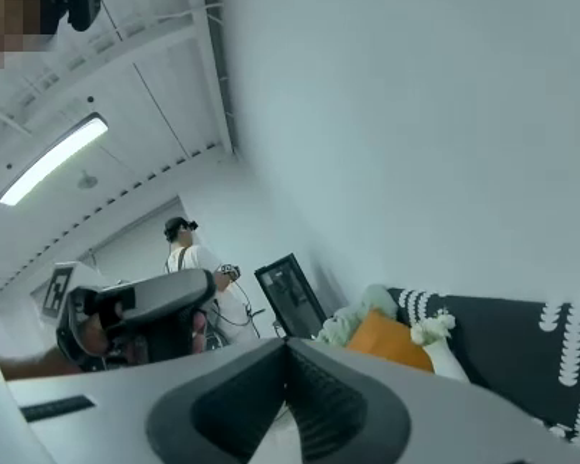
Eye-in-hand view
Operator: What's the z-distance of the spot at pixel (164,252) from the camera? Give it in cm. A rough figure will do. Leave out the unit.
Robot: 309
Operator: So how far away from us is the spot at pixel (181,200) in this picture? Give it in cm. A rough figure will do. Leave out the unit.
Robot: 308
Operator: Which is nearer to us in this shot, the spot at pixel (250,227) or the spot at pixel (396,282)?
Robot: spot at pixel (396,282)
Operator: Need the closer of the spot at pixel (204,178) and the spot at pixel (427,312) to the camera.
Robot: spot at pixel (427,312)
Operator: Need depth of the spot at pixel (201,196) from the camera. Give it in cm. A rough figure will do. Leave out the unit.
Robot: 309
